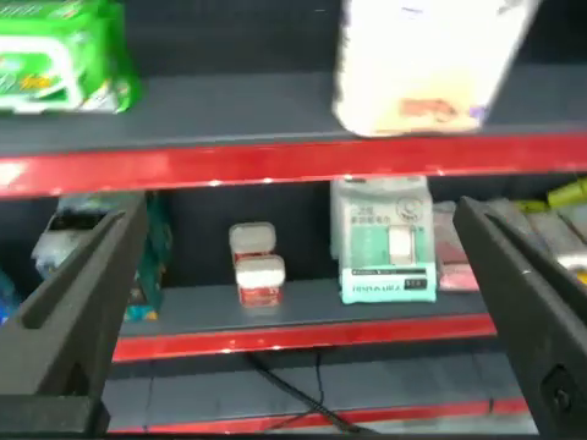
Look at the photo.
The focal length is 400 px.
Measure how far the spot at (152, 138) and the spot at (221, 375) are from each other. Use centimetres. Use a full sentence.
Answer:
The distance from the spot at (152, 138) to the spot at (221, 375) is 72.6 cm.
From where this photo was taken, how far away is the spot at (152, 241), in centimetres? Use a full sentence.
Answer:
Seen from the camera, the spot at (152, 241) lies at a depth of 66.4 cm.
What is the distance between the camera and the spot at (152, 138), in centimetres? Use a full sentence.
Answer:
The spot at (152, 138) lies at roughly 38.8 cm from the camera.
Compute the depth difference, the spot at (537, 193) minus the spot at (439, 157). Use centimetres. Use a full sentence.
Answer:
Relative to the camera, the spot at (537, 193) is deeper than the spot at (439, 157) by 49.8 cm.
